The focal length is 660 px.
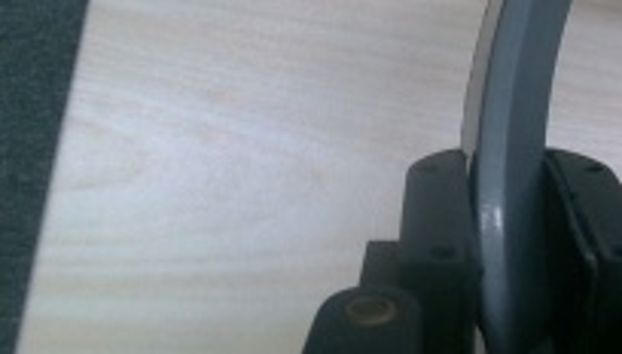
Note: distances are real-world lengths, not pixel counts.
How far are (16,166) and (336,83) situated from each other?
721mm

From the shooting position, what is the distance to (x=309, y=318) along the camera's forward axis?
0.20 metres

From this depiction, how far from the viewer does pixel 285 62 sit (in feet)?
0.69

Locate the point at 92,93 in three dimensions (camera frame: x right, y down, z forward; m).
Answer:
(-0.060, -0.024, 0.202)

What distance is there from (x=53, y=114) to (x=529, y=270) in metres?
0.84

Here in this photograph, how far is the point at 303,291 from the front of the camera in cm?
19.7

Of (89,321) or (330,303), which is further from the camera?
(89,321)

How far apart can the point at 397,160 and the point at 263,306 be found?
0.196 feet

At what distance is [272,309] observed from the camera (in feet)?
0.64

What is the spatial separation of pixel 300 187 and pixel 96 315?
6.4 cm

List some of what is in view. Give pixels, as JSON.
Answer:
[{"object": "ring", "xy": [510, 181]}]

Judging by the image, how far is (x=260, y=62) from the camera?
0.685ft

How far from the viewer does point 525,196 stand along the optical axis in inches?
3.60

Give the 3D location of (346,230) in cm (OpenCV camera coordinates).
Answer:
(1.1, 1.6, 20.1)

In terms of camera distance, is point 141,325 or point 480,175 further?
point 141,325

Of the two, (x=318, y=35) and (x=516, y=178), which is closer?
(x=516, y=178)

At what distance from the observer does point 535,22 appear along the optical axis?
0.10 m

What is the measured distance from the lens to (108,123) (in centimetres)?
20.1
